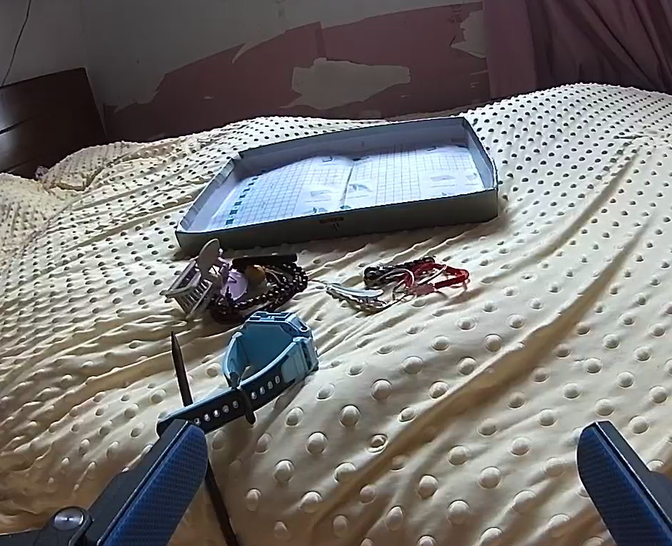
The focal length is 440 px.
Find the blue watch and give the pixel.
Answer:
[264, 367]

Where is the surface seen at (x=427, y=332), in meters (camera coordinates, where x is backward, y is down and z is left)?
(-0.257, 0.036, -0.054)

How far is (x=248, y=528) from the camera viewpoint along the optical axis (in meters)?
0.19

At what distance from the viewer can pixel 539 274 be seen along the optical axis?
287mm

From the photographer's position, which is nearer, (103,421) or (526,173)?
(103,421)

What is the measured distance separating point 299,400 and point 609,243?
0.26m

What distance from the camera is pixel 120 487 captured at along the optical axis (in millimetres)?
78

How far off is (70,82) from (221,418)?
1738 mm

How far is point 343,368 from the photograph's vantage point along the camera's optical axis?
249 millimetres

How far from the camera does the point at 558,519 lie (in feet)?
0.49

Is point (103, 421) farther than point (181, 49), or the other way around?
point (181, 49)

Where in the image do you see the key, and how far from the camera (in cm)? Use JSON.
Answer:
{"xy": [357, 297], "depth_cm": 32.7}

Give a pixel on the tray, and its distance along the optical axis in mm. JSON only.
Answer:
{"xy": [357, 220], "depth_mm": 424}

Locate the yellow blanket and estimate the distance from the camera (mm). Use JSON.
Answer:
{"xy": [651, 317], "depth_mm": 216}

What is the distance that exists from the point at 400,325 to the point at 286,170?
1.317ft

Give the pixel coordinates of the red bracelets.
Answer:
(422, 279)

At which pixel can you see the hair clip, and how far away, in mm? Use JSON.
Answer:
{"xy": [196, 281], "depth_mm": 332}

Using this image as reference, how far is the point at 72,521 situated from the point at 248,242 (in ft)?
1.30

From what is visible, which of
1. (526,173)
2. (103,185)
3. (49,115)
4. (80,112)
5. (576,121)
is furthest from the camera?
(80,112)

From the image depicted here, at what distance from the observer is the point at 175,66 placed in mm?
1421

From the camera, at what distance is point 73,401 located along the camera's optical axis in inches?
11.12

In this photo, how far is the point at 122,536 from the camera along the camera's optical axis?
0.218 feet

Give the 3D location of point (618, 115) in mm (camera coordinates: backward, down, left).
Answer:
(-519, -240, -404)
